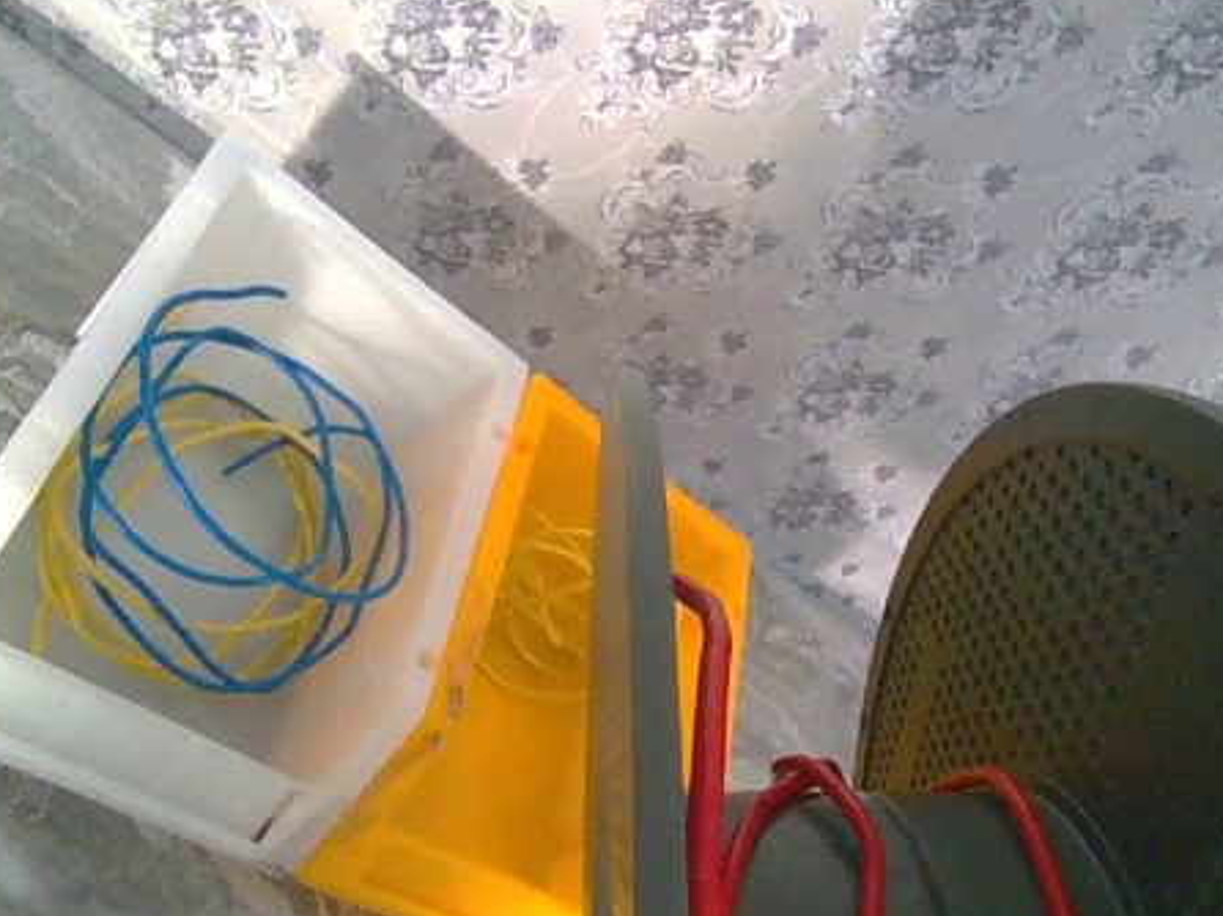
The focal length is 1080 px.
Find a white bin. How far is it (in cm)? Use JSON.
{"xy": [248, 774], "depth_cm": 29.7}
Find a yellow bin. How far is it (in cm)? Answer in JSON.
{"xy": [508, 747], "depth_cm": 41.5}
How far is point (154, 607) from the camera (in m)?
0.30
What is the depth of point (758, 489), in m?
0.56
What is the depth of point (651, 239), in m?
0.44
